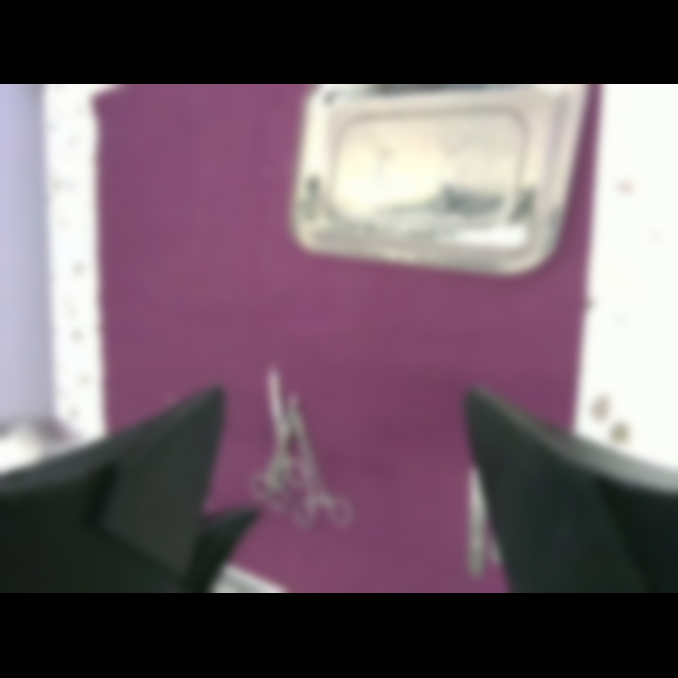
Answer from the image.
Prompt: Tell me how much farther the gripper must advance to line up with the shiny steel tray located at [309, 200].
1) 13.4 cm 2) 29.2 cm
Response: 2

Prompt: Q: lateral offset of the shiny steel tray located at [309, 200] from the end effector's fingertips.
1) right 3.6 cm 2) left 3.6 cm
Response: 2

